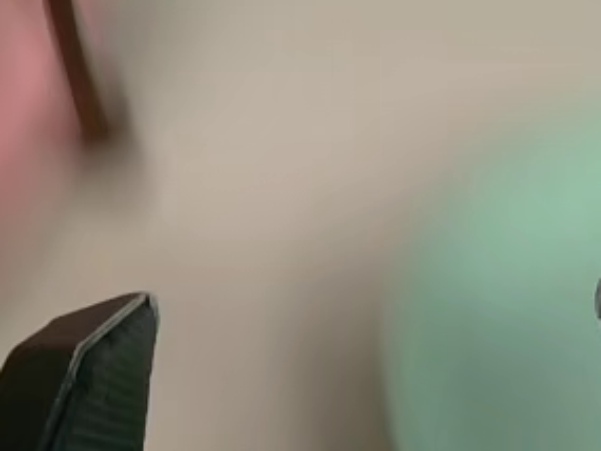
From the camera, how far is the surface at (x=39, y=336)?
=> 3 inches
How far off is the surface at (x=64, y=331) from whoever took this picture?
=> 3 inches
Of the surface at (x=47, y=439) and the surface at (x=91, y=321), which sits deeper in the scene?
=> the surface at (x=91, y=321)
In this picture, how far from the camera is the surface at (x=98, y=386)?
=> 3 inches
